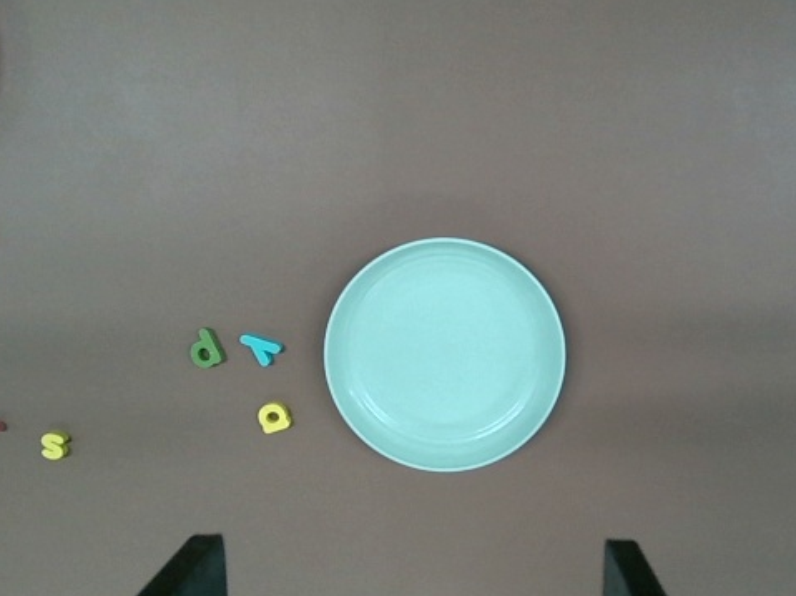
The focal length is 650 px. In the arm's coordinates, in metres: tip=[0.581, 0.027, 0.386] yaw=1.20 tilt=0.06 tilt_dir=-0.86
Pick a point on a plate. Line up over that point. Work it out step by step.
Plate: at (446, 341)
Spot straight below the gripper: (458, 314)
Offset right in the image ≈ -0.010 m
Offset up in the image ≈ -0.023 m
Image right, in the arm's axes = (cos(yaw), sin(yaw)) = (cos(1.20), sin(1.20)) = (0.362, 0.932)
Image up, in the arm's axes = (-sin(yaw), cos(yaw)) = (-0.932, 0.362)
Move = offset right × image right + offset up × image up = -0.010 × (0.362, 0.932) + (-0.023) × (-0.932, 0.362) = (0.018, -0.018) m
New position = tip + move = (0.581, 0.027) + (0.018, -0.018) = (0.599, 0.009) m
Distance to move = √(0.018² + (-0.018)²) = 0.025 m
Lined up before the move (within 0.02 m)? 0.025 ≥ 0.02, so no
